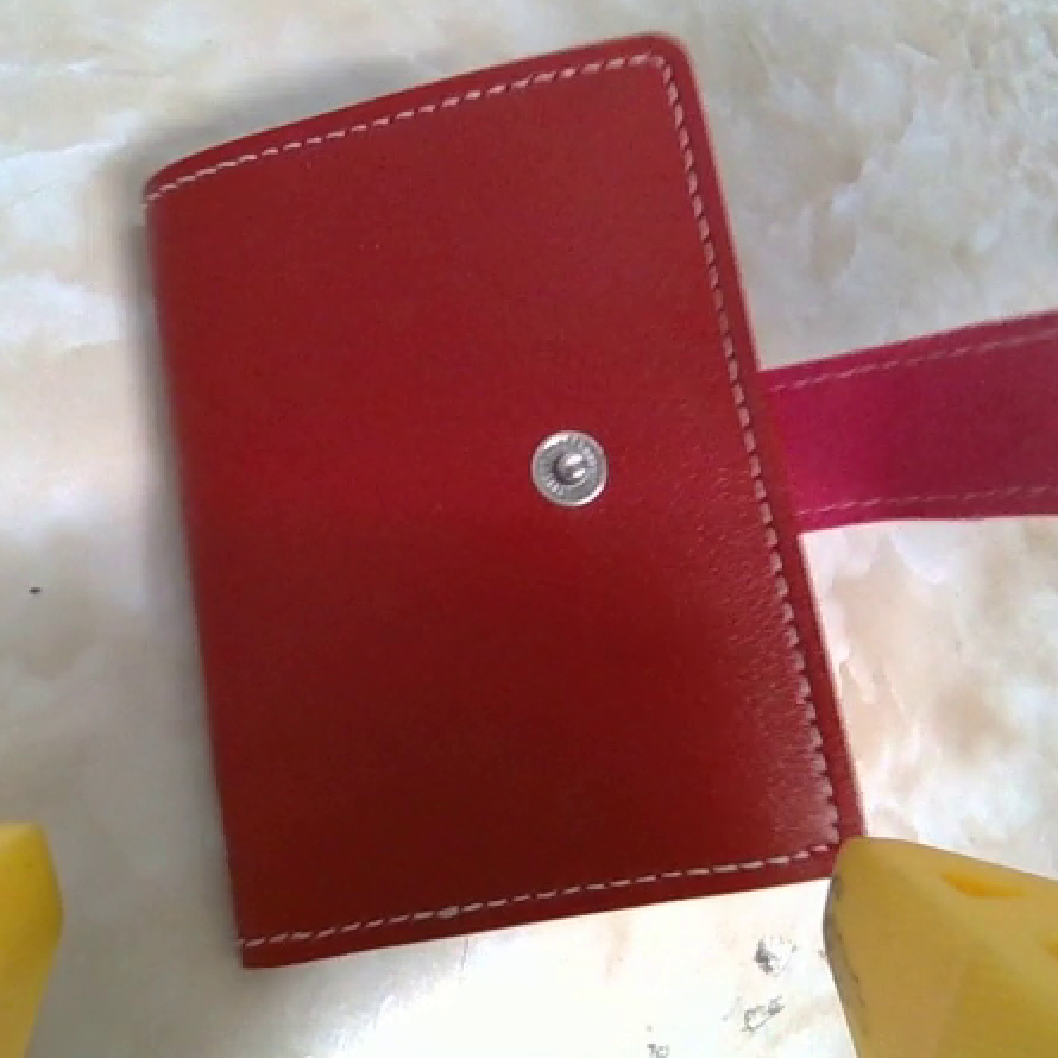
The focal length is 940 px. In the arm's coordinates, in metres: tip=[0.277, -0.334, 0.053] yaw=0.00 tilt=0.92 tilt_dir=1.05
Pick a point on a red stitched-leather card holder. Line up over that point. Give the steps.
Red stitched-leather card holder: at (502, 707)
Spot straight below the gripper: (338, 871)
Error right in the picture ≈ 0.013 m
Error up in the picture ≈ 0.019 m
Picture right, in the arm's axes = (cos(yaw), sin(yaw)) = (cos(0.00), sin(0.00)) = (1.000, 0.000)
Picture up, in the arm's axes = (-sin(yaw), cos(yaw)) = (0.000, 1.000)
Move = error right · picture right + error up · picture up = 0.013 · (1.000, 0.000) + 0.019 · (0.000, 1.000) = (0.013, 0.019) m
Target = tip + move = (0.277, -0.334) + (0.013, 0.019) = (0.290, -0.315) m
Length of the move = √(0.013² + 0.019²) = 0.023 m
Lined up before moving (within 0.02 m)? 0.023 ≥ 0.02, so no
